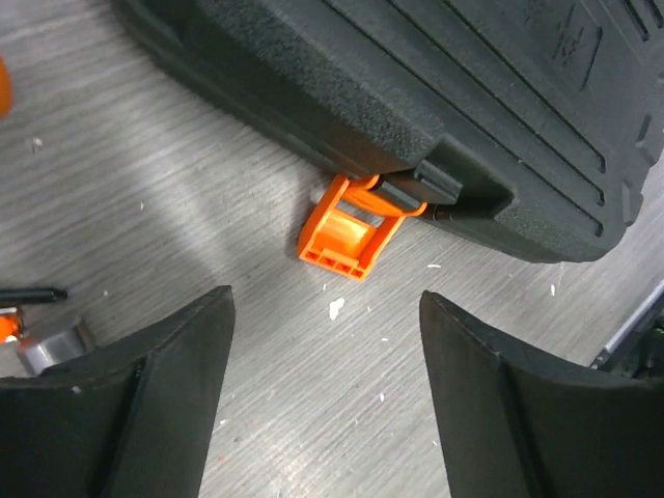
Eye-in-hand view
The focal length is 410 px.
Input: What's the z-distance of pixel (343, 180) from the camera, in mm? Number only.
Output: 161
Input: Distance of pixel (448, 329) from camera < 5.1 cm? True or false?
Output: false
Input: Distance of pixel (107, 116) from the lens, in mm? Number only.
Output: 134
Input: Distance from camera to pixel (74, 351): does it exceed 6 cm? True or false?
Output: true
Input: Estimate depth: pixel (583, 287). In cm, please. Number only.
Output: 31.4
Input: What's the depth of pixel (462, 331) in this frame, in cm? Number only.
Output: 10.3
